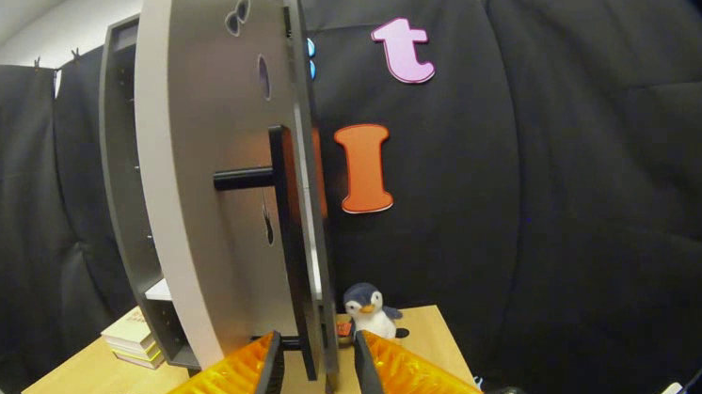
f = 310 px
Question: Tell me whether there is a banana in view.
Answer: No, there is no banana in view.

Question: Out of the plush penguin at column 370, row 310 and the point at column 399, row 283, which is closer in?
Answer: the plush penguin at column 370, row 310

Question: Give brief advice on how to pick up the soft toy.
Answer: Squeeze its body gently.

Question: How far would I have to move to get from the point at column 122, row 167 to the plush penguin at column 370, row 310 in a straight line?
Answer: 65 centimetres

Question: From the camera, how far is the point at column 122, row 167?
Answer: 45 centimetres

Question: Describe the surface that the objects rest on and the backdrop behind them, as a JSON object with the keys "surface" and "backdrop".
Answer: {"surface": "light wooden tabletop", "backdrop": "black fabric"}

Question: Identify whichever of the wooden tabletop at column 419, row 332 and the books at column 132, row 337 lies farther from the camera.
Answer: the wooden tabletop

